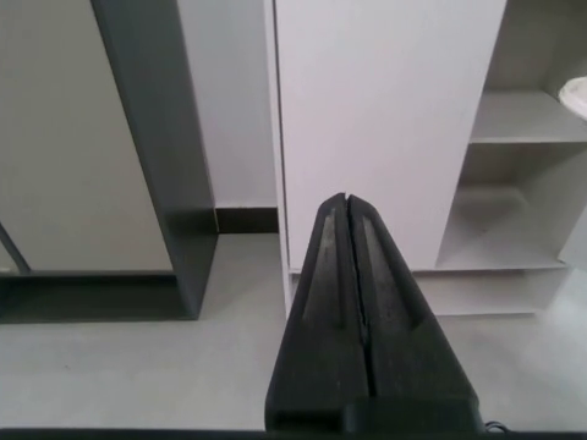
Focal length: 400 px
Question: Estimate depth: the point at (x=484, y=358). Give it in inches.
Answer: ~29.5 inches

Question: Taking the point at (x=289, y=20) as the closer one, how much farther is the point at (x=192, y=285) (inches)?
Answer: ~13.2 inches

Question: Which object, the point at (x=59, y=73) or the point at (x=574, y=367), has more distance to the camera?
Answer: The point at (x=574, y=367)

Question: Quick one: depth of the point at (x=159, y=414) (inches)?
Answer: ~27.1 inches

